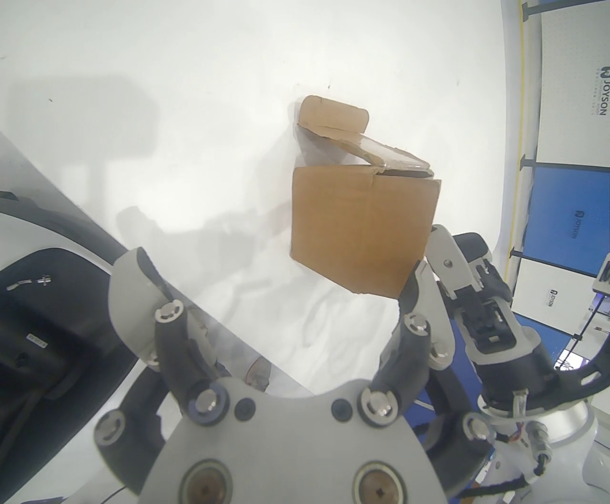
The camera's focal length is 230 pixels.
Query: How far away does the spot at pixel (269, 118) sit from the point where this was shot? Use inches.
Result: about 6.6 in
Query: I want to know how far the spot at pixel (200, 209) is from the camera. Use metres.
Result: about 0.161 m
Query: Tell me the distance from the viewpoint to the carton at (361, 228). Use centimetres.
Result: about 14.7 cm
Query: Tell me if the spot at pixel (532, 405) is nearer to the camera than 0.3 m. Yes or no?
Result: yes
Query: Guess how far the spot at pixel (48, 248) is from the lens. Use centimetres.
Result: about 36.4 cm
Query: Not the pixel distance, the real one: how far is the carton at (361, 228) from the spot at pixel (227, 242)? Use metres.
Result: about 0.102 m
